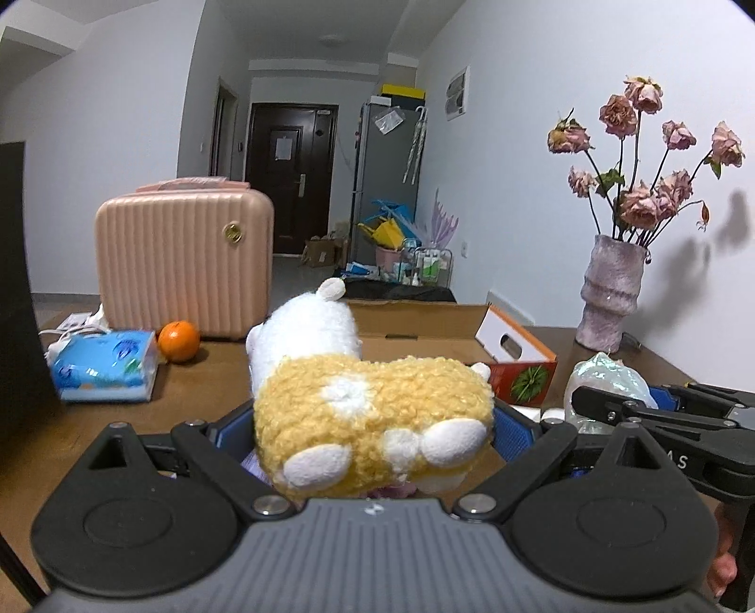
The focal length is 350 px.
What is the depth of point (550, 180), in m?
1.168
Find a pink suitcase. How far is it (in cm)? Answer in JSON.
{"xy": [182, 247], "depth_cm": 47.1}
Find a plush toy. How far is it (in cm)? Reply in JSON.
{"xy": [342, 424], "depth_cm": 10.8}
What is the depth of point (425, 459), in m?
0.112
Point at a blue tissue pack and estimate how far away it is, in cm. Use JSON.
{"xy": [113, 367], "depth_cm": 33.6}
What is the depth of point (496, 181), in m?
1.609
